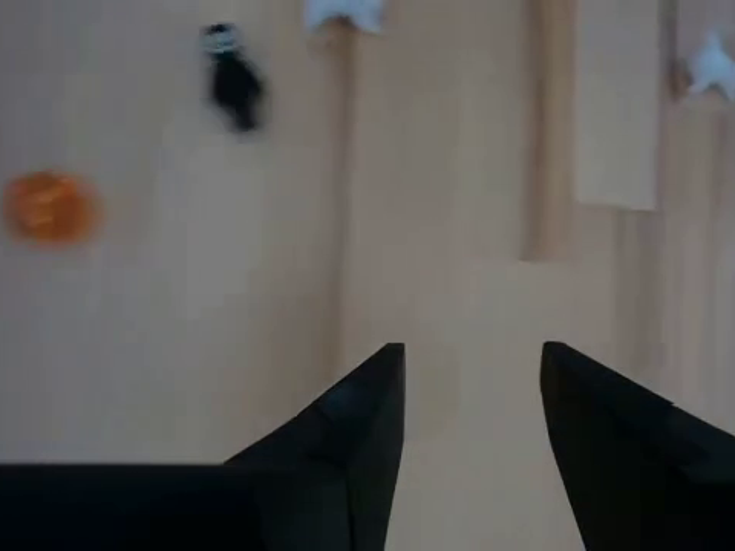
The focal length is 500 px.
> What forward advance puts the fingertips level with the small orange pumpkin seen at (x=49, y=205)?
It's 5.4cm.
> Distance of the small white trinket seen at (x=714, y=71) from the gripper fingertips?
Estimated at 20.0cm.
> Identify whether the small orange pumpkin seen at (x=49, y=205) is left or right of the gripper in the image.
Going by the photo, left.
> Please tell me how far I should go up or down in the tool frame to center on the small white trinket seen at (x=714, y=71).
The gripper should go 6.5cm up.
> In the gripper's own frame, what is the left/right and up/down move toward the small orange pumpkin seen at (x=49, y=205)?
The gripper should go 12.6cm left and 2.3cm up.
